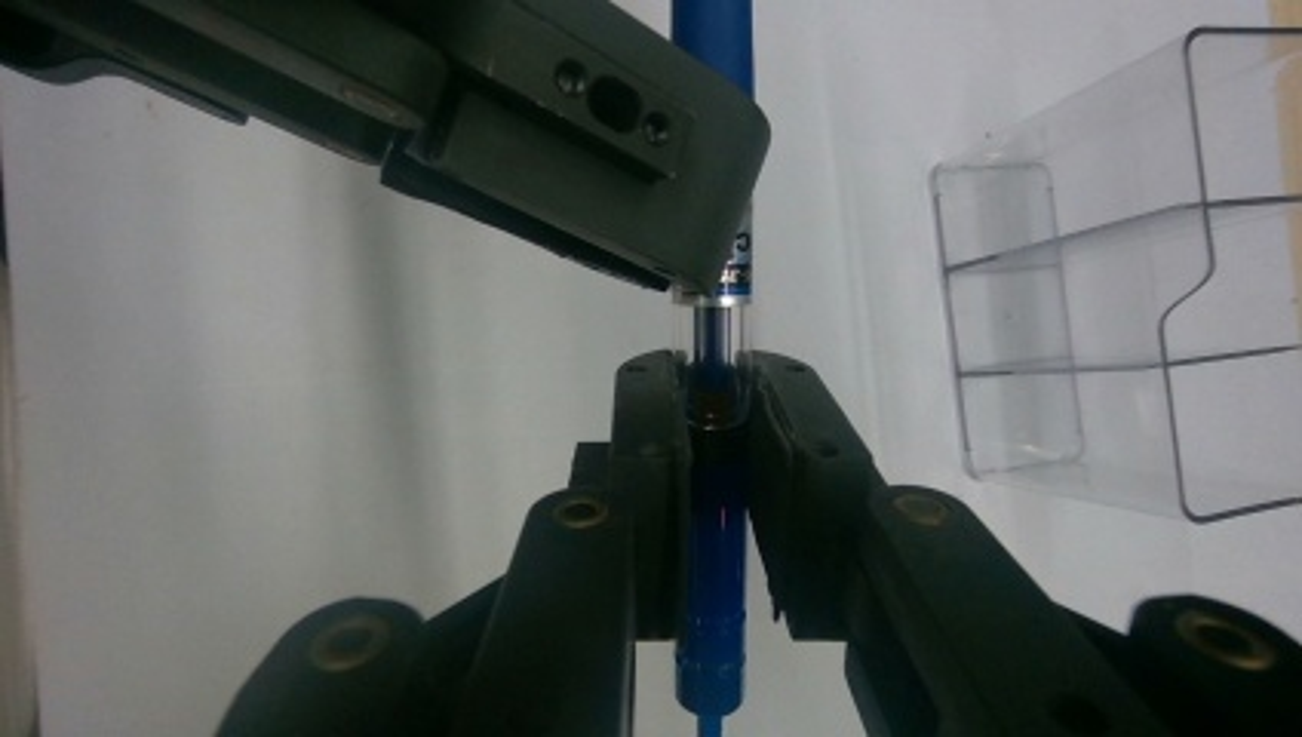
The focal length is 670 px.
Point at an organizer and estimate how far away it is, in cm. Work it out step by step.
Pixel: (1119, 210)
Opposite edges: (1116, 75), (1116, 505)
Size in the image = 505 - 75 = 430 px
Actual size ~ 12.3 cm
Distance from the camera = focal length * actual size / size in the image = 670 * 12.3 / 430 = 19.2 cm
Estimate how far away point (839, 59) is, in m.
0.255
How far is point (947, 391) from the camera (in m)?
0.260
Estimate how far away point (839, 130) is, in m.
0.254
